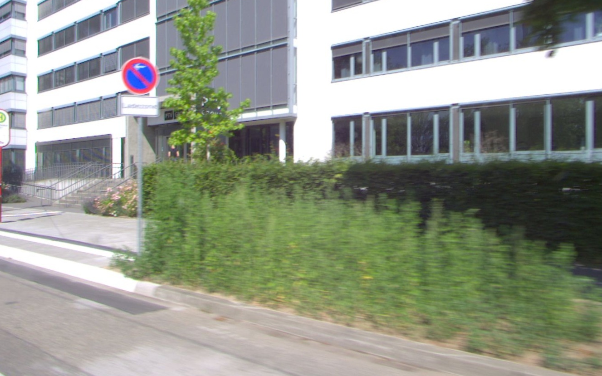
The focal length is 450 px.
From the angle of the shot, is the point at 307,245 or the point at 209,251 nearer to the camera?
the point at 307,245

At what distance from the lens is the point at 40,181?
2997cm

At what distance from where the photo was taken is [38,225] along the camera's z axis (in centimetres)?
1396

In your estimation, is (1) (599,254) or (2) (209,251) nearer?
(2) (209,251)

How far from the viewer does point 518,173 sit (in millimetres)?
7810

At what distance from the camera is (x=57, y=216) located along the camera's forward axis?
17.2 meters

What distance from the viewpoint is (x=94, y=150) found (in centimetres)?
3373

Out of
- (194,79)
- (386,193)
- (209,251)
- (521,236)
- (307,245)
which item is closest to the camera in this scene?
(307,245)

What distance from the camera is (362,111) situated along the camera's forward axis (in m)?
19.0

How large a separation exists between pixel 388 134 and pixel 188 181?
1543cm

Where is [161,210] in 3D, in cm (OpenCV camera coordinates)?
(-219, 34, 714)

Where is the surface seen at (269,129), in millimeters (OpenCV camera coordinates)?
(-1823, -3306, 25927)

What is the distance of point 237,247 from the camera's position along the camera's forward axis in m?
5.67

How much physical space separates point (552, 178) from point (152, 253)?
21.7 ft

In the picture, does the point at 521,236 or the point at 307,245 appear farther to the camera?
the point at 521,236

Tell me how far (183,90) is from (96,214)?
5818mm

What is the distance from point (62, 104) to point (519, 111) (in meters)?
34.8

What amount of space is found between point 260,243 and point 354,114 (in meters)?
14.4

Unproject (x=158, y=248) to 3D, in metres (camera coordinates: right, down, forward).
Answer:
(-2.06, 0.84, 6.57)

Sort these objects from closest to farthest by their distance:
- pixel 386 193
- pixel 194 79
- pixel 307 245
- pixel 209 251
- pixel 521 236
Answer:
1. pixel 307 245
2. pixel 209 251
3. pixel 521 236
4. pixel 386 193
5. pixel 194 79

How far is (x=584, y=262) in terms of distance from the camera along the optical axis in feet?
23.9

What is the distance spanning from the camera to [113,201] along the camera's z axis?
665 inches

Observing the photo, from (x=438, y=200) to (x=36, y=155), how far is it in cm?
4164
